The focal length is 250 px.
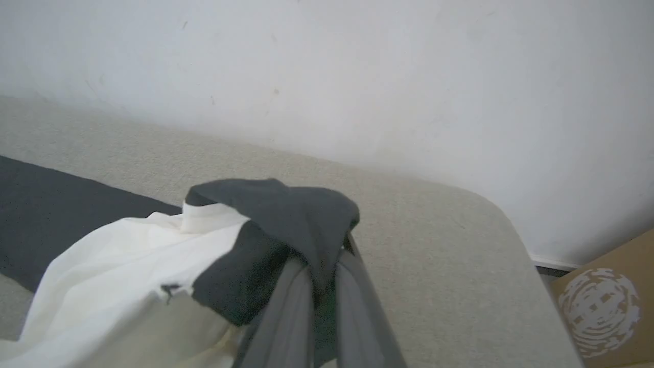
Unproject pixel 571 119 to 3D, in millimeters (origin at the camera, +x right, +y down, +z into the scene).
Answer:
(427, -110, 416)

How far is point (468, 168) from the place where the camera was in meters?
0.52

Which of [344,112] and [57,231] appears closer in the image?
[57,231]

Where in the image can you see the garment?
(285, 214)

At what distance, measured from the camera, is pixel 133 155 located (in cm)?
33.8

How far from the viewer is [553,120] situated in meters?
0.42

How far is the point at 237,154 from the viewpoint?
384 millimetres

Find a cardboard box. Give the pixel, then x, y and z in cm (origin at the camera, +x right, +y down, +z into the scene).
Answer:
(603, 307), at (67.1, 29.8, 56.4)

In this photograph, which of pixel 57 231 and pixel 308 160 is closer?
pixel 57 231

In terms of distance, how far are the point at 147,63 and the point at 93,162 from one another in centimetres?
23.9

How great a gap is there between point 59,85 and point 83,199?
437 millimetres

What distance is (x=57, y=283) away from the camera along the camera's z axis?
0.18 meters

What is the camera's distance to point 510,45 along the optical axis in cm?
35.6

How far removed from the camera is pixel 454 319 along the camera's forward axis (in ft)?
0.86

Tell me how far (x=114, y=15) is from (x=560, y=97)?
74.3 cm

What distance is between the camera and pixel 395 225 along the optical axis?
33.7 centimetres

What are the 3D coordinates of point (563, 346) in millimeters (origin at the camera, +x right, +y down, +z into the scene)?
(271, 184, 269)

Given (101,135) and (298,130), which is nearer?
(101,135)

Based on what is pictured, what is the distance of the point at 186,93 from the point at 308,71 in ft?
0.82
